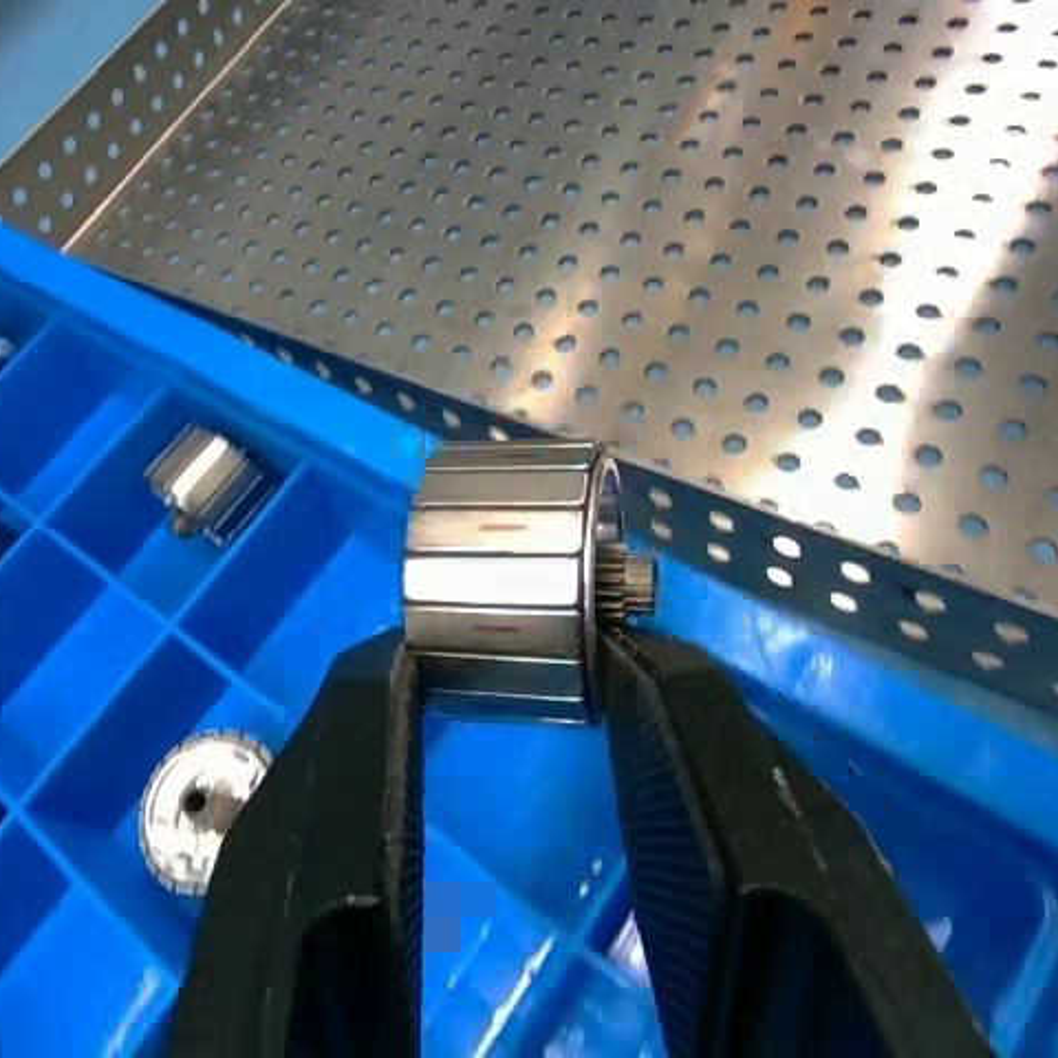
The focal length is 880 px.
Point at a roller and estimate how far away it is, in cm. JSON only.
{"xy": [501, 578], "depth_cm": 9.4}
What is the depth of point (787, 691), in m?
0.13
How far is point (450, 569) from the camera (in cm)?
9.6
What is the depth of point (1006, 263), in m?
0.26
